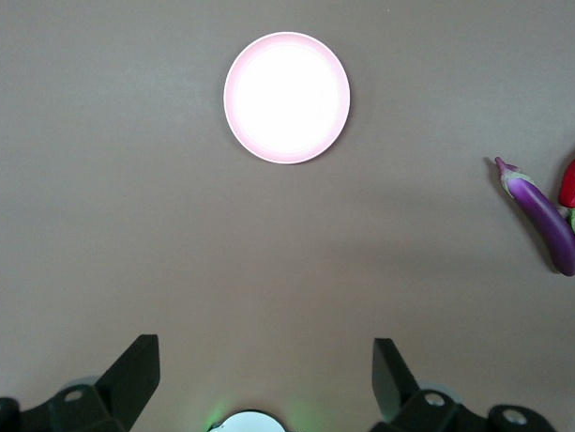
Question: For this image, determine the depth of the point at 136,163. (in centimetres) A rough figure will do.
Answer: I'd say 63 centimetres.

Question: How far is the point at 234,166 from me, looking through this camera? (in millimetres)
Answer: The depth is 623 millimetres.

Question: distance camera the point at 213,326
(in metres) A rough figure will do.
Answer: The depth is 0.69 metres.

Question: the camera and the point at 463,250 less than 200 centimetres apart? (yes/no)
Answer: yes

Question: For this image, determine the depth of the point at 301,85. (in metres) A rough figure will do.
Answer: Estimated at 0.58 metres.

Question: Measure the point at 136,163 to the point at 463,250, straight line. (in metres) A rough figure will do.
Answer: About 0.59 metres apart.

